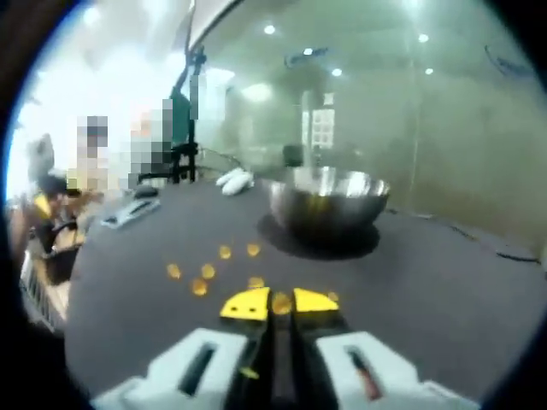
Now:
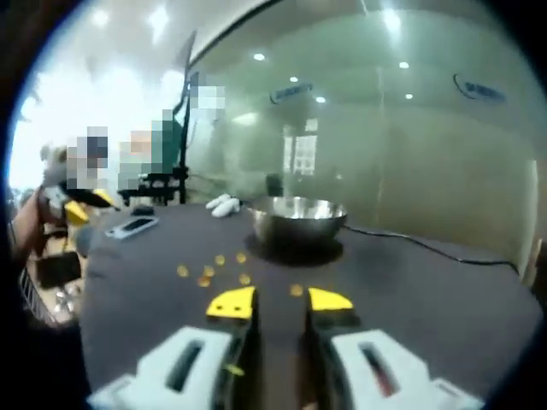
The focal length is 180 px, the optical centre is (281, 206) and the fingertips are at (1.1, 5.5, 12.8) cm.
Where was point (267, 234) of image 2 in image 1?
[287, 214]
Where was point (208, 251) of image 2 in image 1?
[213, 239]
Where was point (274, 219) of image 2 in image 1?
[297, 195]
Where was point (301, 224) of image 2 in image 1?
[330, 202]
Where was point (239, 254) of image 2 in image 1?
[251, 245]
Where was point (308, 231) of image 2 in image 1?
[339, 212]
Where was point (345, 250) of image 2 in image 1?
[380, 236]
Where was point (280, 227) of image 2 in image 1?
[304, 206]
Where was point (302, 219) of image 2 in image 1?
[332, 196]
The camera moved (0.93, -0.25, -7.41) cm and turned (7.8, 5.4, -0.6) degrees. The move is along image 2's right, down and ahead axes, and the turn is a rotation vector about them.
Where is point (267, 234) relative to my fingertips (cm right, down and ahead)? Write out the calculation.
In image 1: (287, 214)
Lens distortion: small
Corrected for the turn = (287, 214) rotated by (-7.8, -5.4, 0.6) degrees = (270, 239)
Shift in y = 239 - 234 = 5 px, too small to triangulate
Estimated depth: about 29.5 cm
Right of the camera = (x - centre x) * depth / focal length = (267 - 281) * 29.5 / 180 = -2.3 cm
Down from the camera = (y - centre y) * depth / focal length = (234 - 206) * 29.5 / 180 = 4.6 cm
Offset = (right, down, depth) - fingertips = (-2.3, 4.6, 29.5) - (1.1, 5.5, 12.8) = (-3.4, -0.9, 16.7) cm
Between the fingers? no
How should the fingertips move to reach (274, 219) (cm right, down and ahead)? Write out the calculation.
In image 1: (297, 195)
Lens distortion: small
Corrected for the turn = (297, 195) rotated by (-7.8, -5.4, 0.6) degrees = (280, 220)
Shift in x = 280 - 274 = 6 px, too small to triangulate
Estimated depth: about 26.7 cm
Right of the camera = (x - centre x) * depth / focal length = (274 - 281) * 26.7 / 180 = -1.0 cm
Down from the camera = (y - centre y) * depth / focal length = (219 - 206) * 26.7 / 180 = 1.9 cm
Offset = (right, down, depth) - fingertips = (-1.0, 1.9, 26.7) - (1.1, 5.5, 12.8) = (-2.1, -3.6, 13.9) cm
Between the fingers? no
